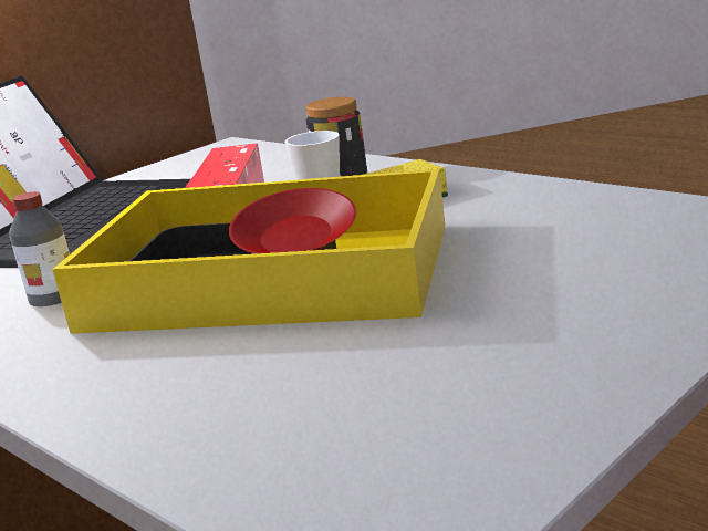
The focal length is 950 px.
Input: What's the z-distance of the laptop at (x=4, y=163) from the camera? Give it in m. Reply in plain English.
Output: It's 1.43 meters away.
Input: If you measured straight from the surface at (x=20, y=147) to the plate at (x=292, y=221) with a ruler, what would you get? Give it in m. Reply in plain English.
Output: I'd say 0.58 meters.
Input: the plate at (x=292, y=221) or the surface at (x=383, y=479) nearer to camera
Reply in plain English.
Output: The closer one is the surface at (x=383, y=479).
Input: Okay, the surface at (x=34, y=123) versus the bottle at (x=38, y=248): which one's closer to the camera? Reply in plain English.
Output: The nearer one is the bottle at (x=38, y=248).
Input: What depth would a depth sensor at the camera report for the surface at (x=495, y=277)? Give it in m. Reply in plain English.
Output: Somewhere near 1.02 meters.
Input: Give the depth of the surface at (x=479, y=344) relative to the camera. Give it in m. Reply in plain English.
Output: It's roughly 0.88 meters from the lens.
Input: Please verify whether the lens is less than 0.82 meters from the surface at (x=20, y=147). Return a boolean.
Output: False
